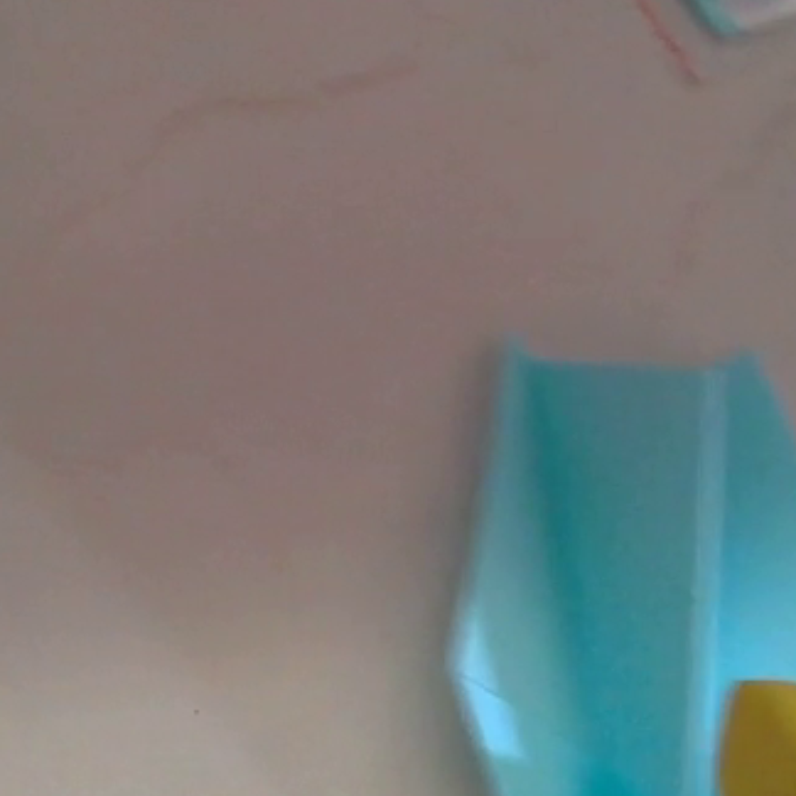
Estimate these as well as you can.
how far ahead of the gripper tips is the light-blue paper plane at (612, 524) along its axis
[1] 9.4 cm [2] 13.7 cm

2

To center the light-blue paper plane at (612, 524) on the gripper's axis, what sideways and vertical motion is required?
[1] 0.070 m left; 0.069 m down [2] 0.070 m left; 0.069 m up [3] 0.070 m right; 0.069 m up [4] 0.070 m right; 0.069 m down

4

